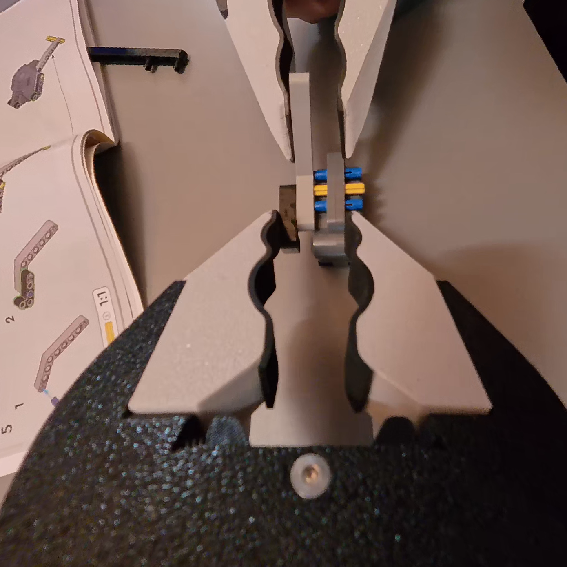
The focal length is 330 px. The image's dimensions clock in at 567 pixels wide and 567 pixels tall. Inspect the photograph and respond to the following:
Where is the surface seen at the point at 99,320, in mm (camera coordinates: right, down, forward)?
(-103, 19, 203)

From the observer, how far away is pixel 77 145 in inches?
7.69

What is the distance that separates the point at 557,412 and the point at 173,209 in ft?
0.68

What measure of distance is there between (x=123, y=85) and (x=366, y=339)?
274mm

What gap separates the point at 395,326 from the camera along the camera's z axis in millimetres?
80

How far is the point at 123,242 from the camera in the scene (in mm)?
216

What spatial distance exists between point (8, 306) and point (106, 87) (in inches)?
6.70

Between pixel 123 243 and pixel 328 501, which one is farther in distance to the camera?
pixel 123 243

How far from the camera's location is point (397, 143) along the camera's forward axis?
0.594 ft

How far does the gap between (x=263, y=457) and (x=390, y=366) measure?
32 millimetres

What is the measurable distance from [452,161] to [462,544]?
0.18m

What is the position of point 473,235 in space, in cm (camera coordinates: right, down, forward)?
(10.0, -2.6, 16.0)

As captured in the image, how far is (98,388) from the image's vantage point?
0.07 meters

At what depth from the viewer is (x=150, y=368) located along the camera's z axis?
76mm

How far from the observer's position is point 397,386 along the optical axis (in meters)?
0.07

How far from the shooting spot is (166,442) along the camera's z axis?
0.207ft

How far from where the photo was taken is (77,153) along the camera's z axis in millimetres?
193

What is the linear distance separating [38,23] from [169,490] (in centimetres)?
38.1

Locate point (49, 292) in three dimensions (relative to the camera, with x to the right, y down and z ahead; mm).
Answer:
(-134, 3, 207)
